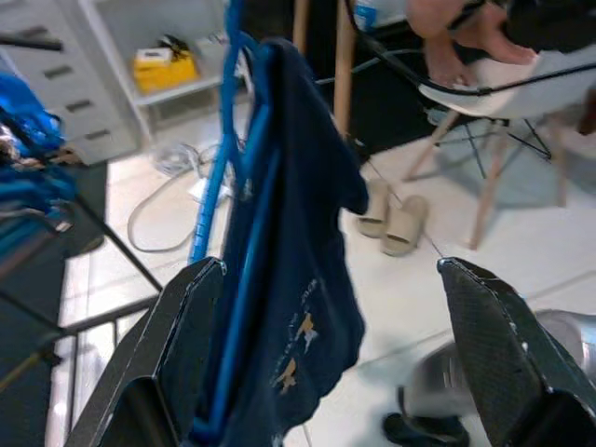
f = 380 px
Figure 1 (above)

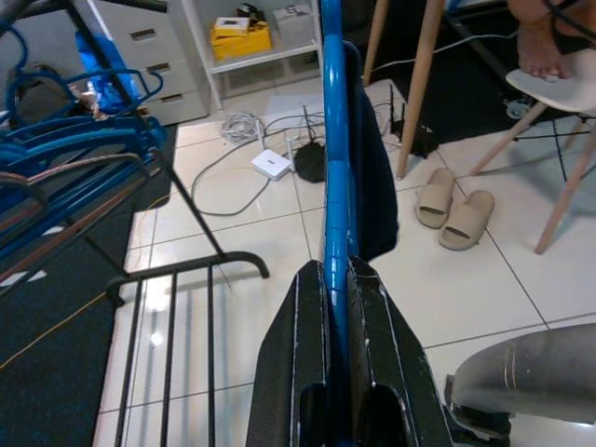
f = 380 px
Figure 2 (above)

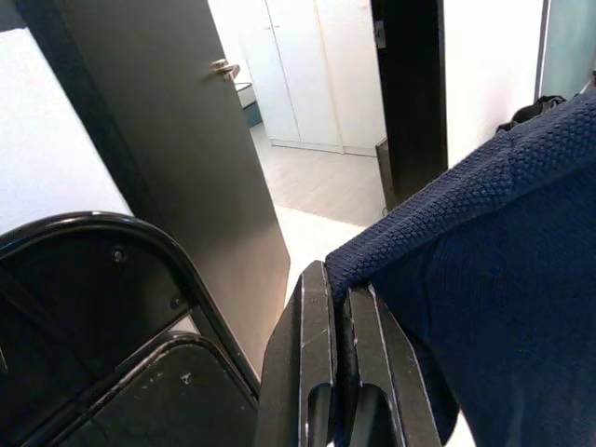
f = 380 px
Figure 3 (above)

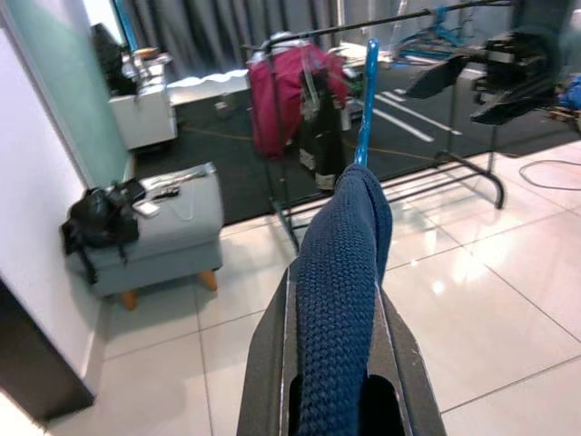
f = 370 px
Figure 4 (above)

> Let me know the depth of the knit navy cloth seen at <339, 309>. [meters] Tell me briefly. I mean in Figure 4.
Looks like 0.072 metres.
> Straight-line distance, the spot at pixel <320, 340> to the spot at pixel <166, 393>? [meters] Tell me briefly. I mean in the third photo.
Just about 0.479 metres.
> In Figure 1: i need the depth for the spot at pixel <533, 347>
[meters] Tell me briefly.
I'd say 0.071 metres.
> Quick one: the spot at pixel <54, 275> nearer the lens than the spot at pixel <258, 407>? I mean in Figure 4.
No
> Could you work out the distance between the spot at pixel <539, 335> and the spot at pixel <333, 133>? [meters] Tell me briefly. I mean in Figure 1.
Close to 0.268 metres.
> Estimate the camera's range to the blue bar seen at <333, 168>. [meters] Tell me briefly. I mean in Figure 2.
0.129 metres from the camera.
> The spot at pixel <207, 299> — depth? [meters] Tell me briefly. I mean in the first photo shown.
0.095 metres from the camera.
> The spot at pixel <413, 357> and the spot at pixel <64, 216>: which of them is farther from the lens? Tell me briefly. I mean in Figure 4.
The spot at pixel <64, 216> is the farther one.
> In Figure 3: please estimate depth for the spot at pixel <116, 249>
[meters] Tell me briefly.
Around 0.448 metres.
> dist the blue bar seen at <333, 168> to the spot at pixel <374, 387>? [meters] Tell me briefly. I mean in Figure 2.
roughly 0.079 metres
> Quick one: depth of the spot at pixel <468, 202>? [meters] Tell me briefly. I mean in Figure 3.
The spot at pixel <468, 202> sits about 0.082 metres away.
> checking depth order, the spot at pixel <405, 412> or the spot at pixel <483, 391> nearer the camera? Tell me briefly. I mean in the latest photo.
The spot at pixel <405, 412> is nearer.
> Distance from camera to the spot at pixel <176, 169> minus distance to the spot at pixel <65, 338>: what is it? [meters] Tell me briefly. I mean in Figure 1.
By about 0.517 metres.
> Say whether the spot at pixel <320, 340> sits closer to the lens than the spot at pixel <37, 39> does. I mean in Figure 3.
Yes
